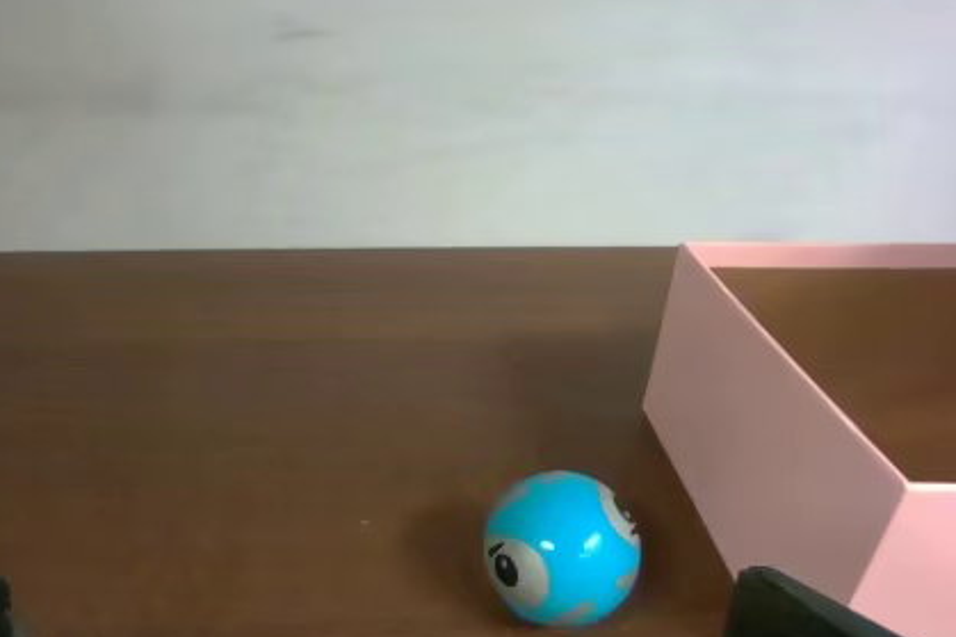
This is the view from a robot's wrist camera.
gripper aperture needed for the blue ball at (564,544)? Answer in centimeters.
roughly 5.6cm
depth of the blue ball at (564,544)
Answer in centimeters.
roughly 26.5cm
